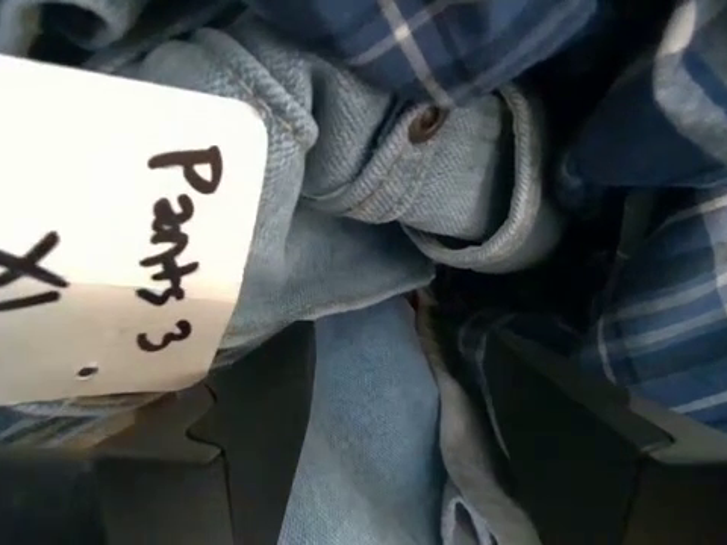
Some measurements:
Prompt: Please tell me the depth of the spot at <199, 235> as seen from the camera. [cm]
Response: 6.3 cm

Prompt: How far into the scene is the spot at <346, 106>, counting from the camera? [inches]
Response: 2.8 in

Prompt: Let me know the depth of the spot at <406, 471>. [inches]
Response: 5.8 in

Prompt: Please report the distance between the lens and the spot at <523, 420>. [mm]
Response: 85 mm

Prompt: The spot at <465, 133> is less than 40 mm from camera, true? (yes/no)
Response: no

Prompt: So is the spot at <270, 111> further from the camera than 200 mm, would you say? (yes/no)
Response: no

